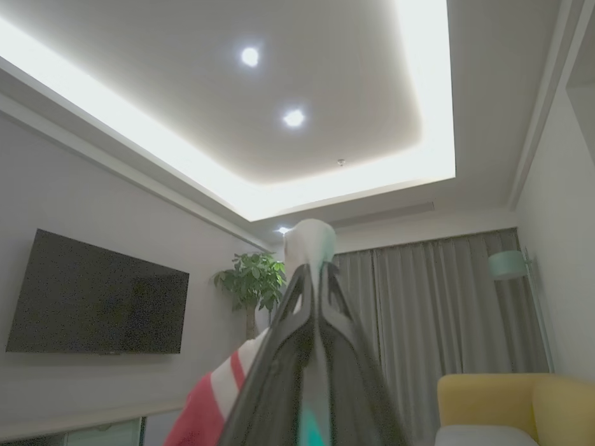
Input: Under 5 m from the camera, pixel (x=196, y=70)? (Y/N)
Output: Y
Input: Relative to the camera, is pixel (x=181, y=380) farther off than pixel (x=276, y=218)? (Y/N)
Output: N
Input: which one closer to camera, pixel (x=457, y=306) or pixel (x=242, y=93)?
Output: pixel (x=242, y=93)
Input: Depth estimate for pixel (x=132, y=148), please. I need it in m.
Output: 2.46
